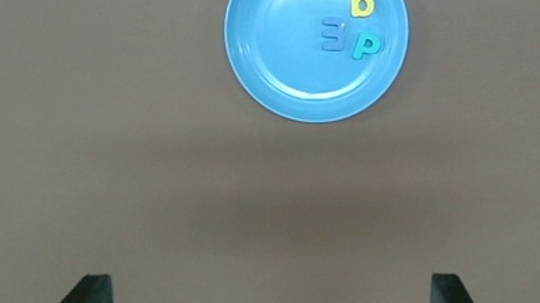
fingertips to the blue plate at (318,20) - 0.449m.
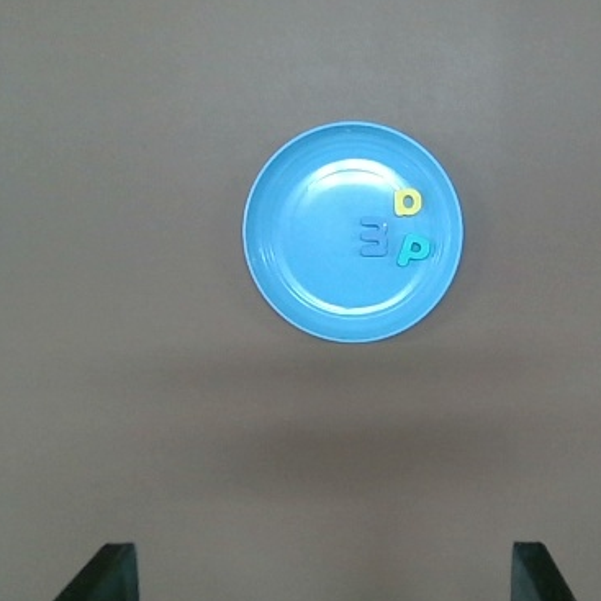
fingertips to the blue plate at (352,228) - 0.444m.
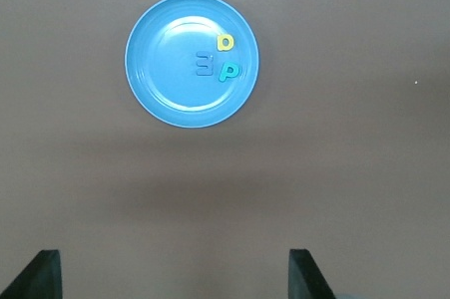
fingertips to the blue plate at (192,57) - 0.444m.
